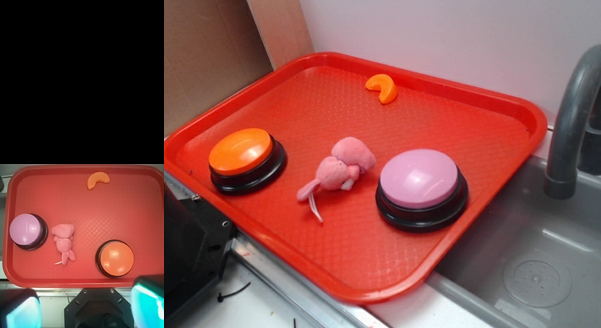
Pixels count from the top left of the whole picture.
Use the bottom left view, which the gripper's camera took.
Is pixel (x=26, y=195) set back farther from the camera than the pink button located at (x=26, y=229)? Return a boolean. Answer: true
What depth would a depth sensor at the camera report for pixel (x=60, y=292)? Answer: around 0.290 m
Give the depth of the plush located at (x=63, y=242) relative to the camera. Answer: around 0.271 m
